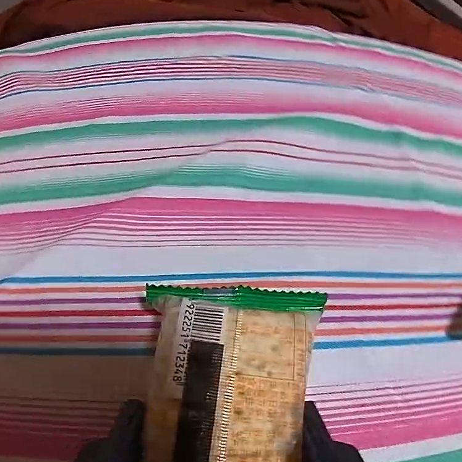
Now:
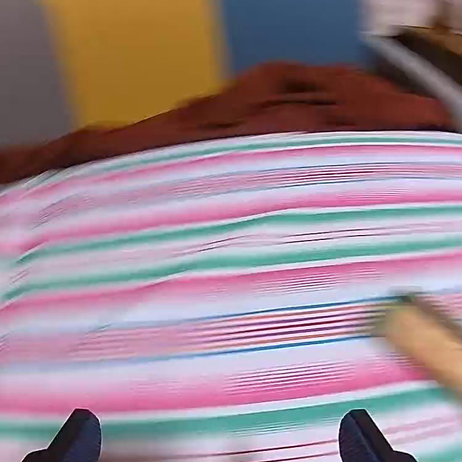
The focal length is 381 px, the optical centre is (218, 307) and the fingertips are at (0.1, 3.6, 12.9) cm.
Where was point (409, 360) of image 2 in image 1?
out of view
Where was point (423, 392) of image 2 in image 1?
out of view
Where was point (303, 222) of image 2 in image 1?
[348, 137]
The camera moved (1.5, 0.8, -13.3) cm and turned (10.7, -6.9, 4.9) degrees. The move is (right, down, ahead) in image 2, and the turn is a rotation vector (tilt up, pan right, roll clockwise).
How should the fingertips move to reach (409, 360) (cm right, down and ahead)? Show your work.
In image 1: out of view, so can't triangulate
Depth ≈ 23.2 cm
Right of the camera ≈ 12.9 cm
Down from the camera ≈ 3.6 cm
Offset = (right, down, depth) - fingertips = (12.9, 3.6, 23.2) - (0.1, 3.6, 12.9) = (12.8, 0.0, 10.3) cm
Between the fingers? no
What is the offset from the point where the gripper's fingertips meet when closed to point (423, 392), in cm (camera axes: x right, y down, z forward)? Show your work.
In image 1: out of view, so can't triangulate
Depth ≈ 22.2 cm
Right of the camera ≈ 13.6 cm
Down from the camera ≈ 5.6 cm
Offset = (right, down, depth) - fingertips = (13.6, 5.6, 22.2) - (0.1, 3.6, 12.9) = (13.5, 2.0, 9.3) cm
Between the fingers? no
